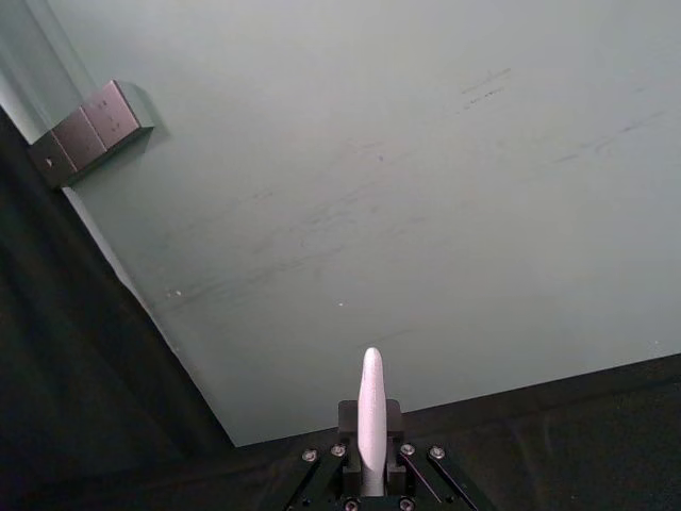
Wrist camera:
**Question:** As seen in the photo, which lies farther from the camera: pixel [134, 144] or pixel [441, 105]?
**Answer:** pixel [134, 144]

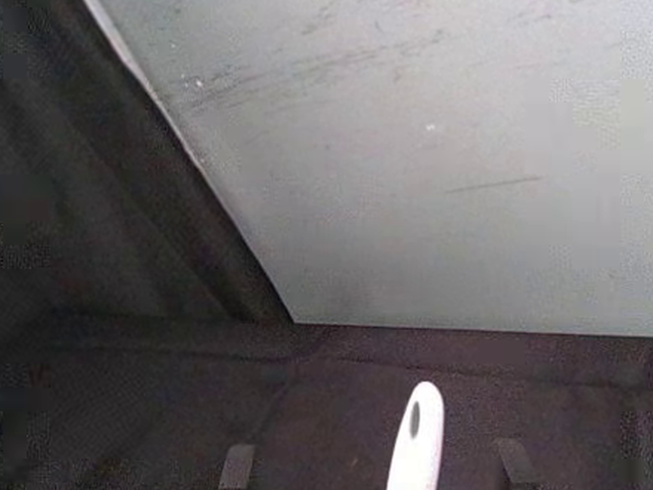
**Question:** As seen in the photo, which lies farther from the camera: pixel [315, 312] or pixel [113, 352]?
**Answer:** pixel [315, 312]

